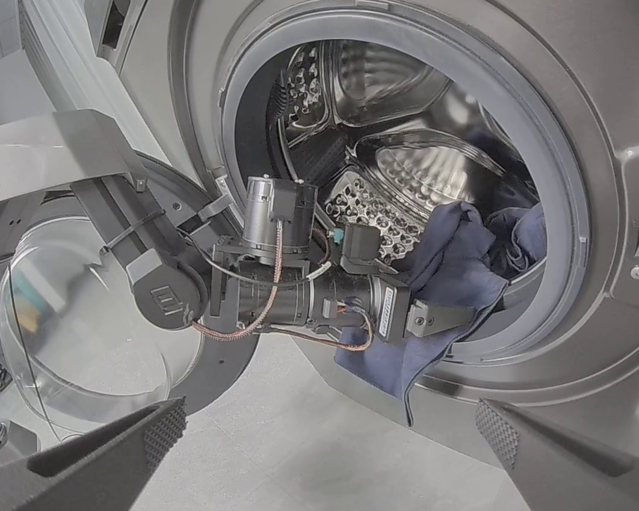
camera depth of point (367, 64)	17.5 inches
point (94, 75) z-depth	51.4 inches
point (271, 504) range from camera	20.2 inches
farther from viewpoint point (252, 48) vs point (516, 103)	point (252, 48)
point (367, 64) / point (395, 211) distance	10.4 inches
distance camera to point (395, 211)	22.4 inches
